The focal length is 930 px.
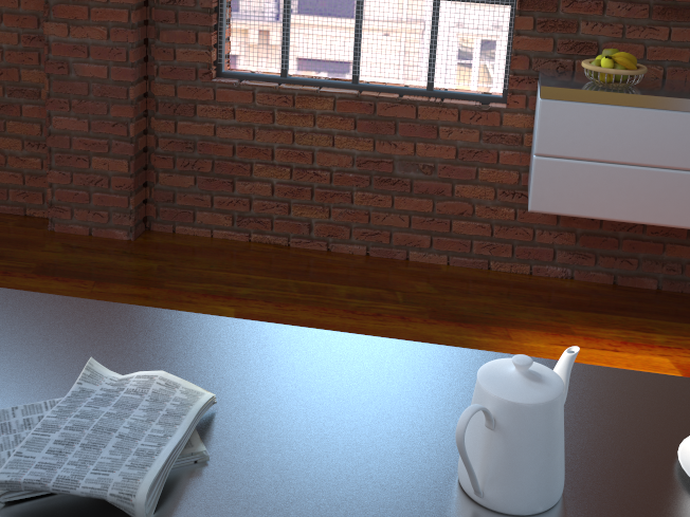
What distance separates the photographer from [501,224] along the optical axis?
384cm

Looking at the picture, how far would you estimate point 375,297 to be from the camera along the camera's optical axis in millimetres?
3622

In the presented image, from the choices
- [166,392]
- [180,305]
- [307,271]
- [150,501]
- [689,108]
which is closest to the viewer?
[150,501]

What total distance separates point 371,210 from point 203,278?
2.46 ft

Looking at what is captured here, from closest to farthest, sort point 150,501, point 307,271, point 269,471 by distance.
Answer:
1. point 150,501
2. point 269,471
3. point 307,271

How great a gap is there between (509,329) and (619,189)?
0.64 m

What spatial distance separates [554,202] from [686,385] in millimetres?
2147

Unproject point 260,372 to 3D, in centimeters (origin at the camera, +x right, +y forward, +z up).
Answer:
(-11, 129, -15)

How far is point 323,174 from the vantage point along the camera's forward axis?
3.89 m

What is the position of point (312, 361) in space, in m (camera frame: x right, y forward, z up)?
(-0.04, 1.32, -0.14)

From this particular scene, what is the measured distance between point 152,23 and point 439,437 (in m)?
3.01

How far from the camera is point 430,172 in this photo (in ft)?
12.5

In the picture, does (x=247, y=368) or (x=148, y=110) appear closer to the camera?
(x=247, y=368)

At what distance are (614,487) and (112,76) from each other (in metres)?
3.10

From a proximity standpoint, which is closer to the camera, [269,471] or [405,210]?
[269,471]

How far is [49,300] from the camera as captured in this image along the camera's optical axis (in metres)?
1.45

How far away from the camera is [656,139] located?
3.25 meters

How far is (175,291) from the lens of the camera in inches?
141

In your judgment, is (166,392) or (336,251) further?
(336,251)

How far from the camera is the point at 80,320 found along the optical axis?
1399mm

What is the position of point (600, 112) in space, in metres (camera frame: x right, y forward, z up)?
(0.91, 3.25, 0.51)

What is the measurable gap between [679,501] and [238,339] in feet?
2.02

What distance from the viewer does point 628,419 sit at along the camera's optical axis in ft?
4.03
